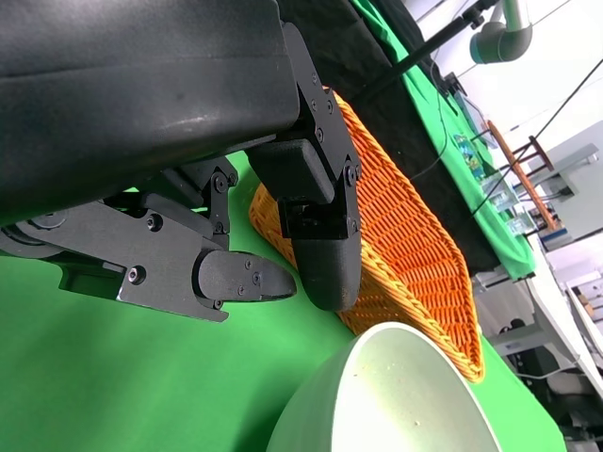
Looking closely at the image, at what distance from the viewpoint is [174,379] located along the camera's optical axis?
21.3 centimetres

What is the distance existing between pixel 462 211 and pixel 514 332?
628 millimetres

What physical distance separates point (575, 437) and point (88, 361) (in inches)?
89.25

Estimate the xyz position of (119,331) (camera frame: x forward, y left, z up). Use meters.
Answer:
(0.203, 0.104, -0.058)

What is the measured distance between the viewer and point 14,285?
176mm

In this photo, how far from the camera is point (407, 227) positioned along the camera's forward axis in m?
0.457

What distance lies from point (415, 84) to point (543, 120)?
4.631 ft

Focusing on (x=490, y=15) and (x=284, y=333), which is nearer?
(x=284, y=333)

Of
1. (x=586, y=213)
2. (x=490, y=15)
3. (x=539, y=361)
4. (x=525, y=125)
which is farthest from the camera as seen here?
(x=525, y=125)

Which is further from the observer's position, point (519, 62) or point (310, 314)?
point (519, 62)

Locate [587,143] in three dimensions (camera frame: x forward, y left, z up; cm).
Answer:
(139.2, -106.6, 31.6)

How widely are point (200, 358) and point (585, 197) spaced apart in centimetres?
146.5

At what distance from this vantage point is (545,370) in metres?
1.679

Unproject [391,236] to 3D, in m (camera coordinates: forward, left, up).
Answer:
(0.460, -0.104, -0.013)

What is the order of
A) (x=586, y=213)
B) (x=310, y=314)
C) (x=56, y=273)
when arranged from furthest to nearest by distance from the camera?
(x=586, y=213)
(x=310, y=314)
(x=56, y=273)

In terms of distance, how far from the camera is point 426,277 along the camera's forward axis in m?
0.465

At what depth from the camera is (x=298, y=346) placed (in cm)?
30.0

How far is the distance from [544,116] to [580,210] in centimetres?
83.3

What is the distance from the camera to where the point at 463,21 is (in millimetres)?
689

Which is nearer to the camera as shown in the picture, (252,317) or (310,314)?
(252,317)

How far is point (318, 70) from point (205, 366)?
725 millimetres

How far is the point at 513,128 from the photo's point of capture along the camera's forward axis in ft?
6.278

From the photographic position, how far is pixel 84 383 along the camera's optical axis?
179mm
